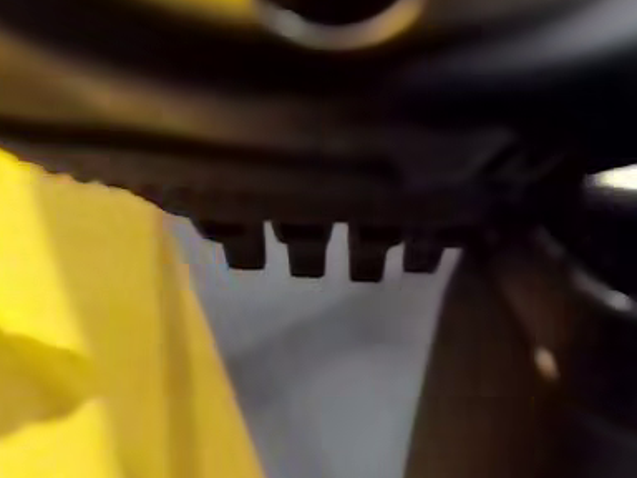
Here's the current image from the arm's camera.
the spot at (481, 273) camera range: 61 mm
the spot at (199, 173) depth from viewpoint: 64 mm
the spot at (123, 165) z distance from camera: 67 mm
